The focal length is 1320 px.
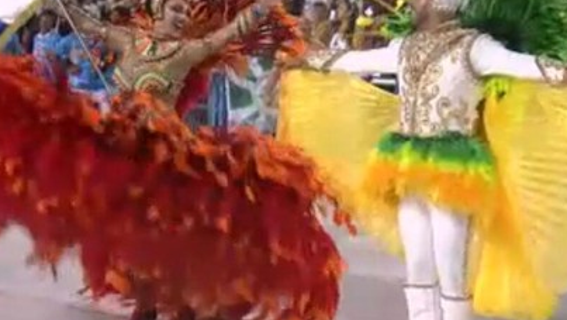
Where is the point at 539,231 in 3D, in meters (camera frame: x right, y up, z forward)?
(0.90, -0.25, 4.65)

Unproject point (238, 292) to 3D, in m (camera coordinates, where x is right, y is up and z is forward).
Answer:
(-0.18, -0.52, 5.24)

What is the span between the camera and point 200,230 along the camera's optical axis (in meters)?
5.09

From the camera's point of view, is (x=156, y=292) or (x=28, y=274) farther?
(x=28, y=274)

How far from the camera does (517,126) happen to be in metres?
4.64

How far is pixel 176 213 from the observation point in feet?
16.5

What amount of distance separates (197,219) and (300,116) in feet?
2.02

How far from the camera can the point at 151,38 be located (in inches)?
220

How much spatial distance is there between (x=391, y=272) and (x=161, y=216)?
8.85ft

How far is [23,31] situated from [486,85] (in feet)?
29.6

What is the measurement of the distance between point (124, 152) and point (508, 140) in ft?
4.76

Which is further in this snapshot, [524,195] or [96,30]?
[96,30]

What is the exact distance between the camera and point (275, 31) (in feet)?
18.2

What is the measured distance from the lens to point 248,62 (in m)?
5.84

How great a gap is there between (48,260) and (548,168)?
1868 millimetres

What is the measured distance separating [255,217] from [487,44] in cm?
121

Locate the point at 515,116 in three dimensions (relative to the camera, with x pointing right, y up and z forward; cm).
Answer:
(81, 15, 464)

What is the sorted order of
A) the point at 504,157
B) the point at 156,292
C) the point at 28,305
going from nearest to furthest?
the point at 504,157, the point at 156,292, the point at 28,305

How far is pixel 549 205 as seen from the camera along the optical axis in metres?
4.65

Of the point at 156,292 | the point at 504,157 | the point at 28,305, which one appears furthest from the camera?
the point at 28,305

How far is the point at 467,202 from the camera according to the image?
4.47 metres

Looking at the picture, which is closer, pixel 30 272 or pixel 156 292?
pixel 156 292

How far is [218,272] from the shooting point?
5.19 meters
